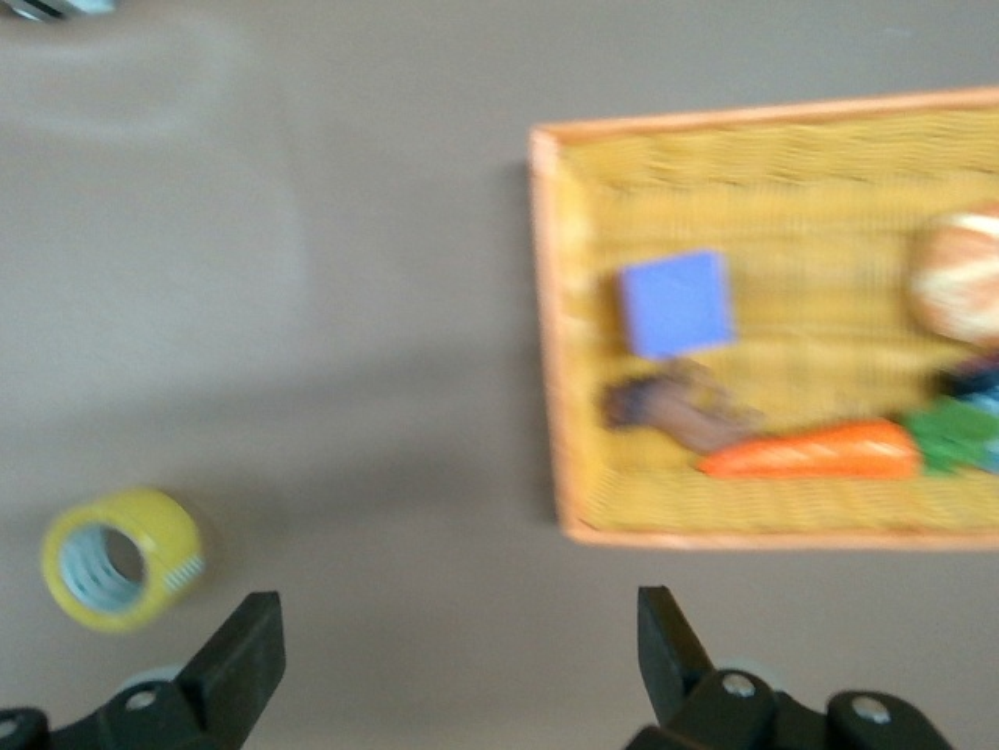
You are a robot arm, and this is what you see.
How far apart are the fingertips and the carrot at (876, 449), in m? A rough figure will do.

0.37 metres in a straight line.

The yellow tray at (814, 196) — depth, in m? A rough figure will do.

About 0.43 metres.

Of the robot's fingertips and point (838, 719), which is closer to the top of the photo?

The robot's fingertips are nearer the top of the photo than point (838, 719).

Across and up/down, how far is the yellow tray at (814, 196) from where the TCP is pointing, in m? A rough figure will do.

0.24 metres to the right and 0.16 metres up should do it.

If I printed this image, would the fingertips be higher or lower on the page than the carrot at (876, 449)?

The fingertips are lower in the image.

